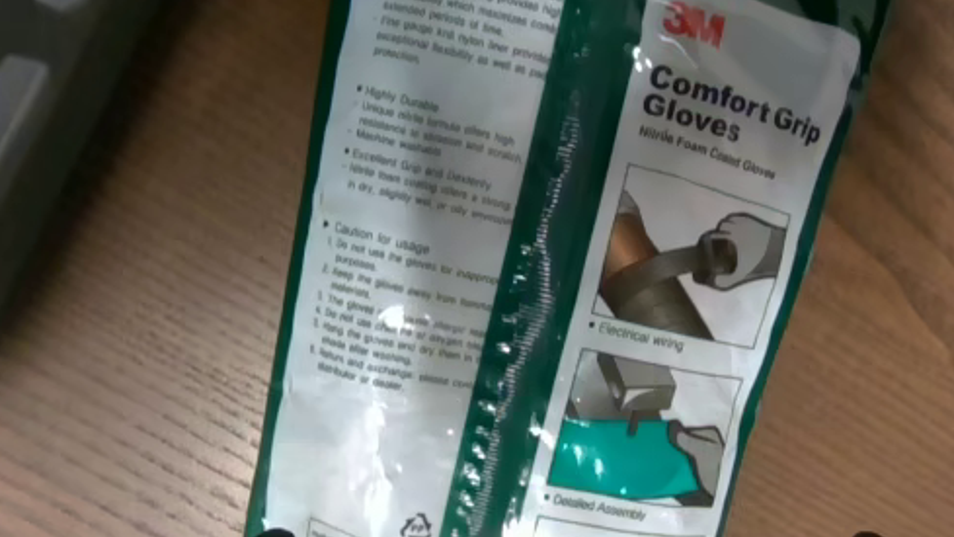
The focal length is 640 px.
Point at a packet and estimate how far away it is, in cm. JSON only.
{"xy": [574, 147], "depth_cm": 15.5}
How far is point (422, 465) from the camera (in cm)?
16.8
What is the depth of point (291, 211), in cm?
16.8
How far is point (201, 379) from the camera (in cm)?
17.3
